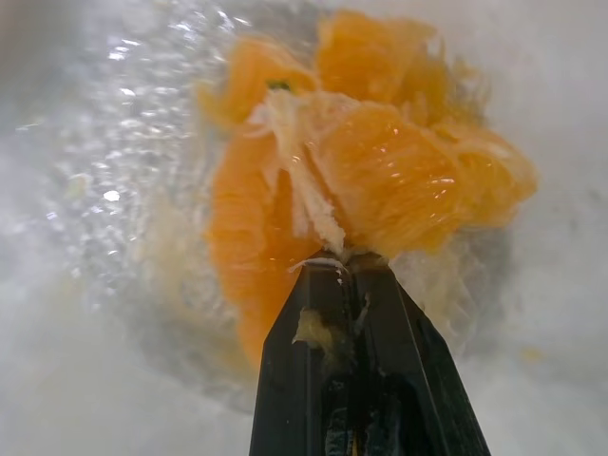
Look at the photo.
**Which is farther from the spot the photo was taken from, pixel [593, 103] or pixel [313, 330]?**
pixel [593, 103]

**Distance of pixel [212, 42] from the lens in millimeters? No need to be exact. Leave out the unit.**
119

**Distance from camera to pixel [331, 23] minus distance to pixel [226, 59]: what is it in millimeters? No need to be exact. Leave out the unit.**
-26

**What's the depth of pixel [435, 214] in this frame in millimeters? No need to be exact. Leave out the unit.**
88

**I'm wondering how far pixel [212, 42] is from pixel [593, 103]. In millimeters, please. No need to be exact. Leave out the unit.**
114

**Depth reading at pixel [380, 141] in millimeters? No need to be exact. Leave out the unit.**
87

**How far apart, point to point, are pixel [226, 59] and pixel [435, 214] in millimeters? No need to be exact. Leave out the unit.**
81

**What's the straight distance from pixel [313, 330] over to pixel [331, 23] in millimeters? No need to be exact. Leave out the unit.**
74

